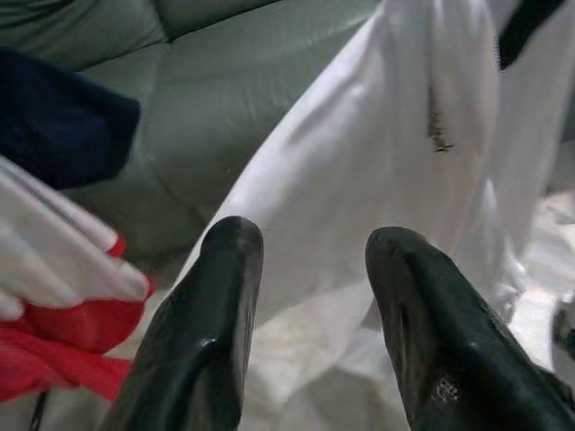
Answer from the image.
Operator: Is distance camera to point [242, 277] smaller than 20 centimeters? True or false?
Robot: True
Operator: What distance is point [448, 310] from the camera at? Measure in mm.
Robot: 60
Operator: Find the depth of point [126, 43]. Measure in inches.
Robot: 36.7
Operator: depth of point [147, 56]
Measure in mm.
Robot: 868
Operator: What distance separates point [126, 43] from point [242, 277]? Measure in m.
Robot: 1.059
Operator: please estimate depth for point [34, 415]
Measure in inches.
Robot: 33.0
